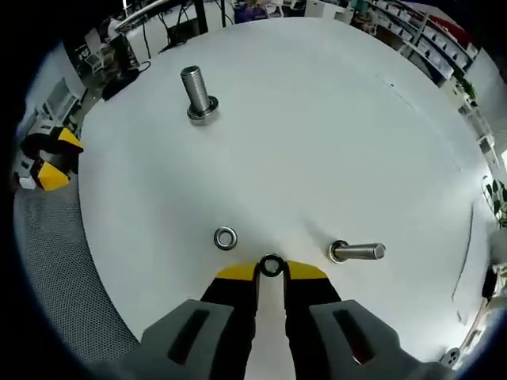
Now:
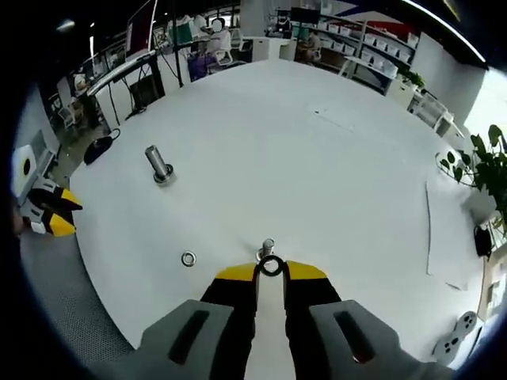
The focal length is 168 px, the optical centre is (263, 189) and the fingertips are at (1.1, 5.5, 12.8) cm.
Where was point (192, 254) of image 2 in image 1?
[232, 232]
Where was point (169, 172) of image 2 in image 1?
[212, 106]
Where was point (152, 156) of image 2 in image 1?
[191, 79]
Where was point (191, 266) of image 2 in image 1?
[228, 249]
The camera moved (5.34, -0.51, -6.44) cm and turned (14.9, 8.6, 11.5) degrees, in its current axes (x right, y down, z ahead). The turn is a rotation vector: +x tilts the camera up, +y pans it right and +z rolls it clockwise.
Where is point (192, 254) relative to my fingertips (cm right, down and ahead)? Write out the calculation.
Same point in image 1: (232, 232)
Lens distortion: too large to triangulate
Estimated depth ≈ 18.0 cm
Right of the camera ≈ -8.7 cm
Down from the camera ≈ 7.9 cm
From the fingertips = (right, down, depth) - fingertips = (-8.7, 7.9, 18.0) - (1.1, 5.5, 12.8) = (-9.8, 2.4, 5.2) cm
Between the fingers? no
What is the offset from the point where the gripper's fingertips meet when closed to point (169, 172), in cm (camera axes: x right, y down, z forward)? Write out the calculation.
Same point in image 1: (212, 106)
Lens distortion: too large to triangulate
Estimated depth ≈ 22.9 cm
Right of the camera ≈ -14.6 cm
Down from the camera ≈ -2.7 cm
From the fingertips = (right, down, depth) - fingertips = (-14.6, -2.7, 22.9) - (1.1, 5.5, 12.8) = (-15.7, -8.2, 10.1) cm
Between the fingers? no
